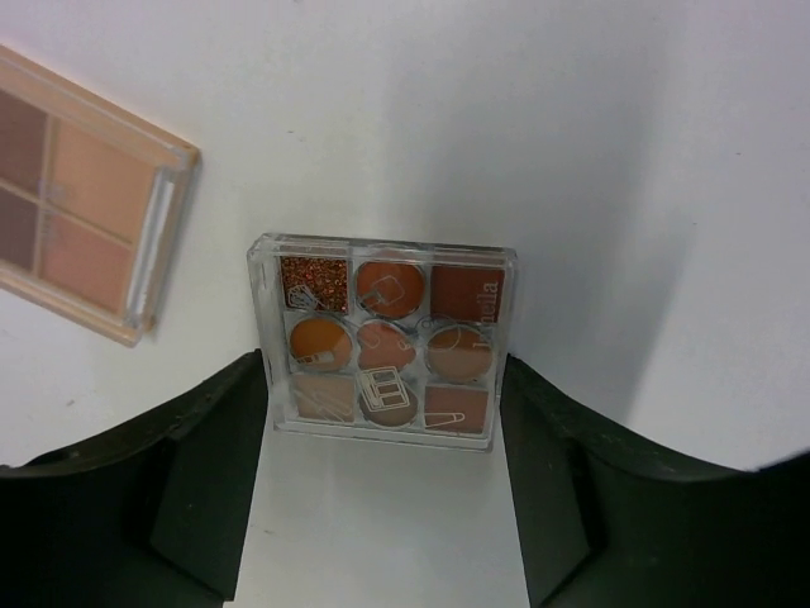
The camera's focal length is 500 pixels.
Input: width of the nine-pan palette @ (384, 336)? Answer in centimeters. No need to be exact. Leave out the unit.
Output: 7
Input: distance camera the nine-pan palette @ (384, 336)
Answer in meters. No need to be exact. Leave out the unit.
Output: 0.14
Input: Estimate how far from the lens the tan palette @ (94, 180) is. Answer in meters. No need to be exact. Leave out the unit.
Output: 0.13
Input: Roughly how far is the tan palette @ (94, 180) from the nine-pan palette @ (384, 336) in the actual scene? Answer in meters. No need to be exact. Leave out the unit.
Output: 0.09
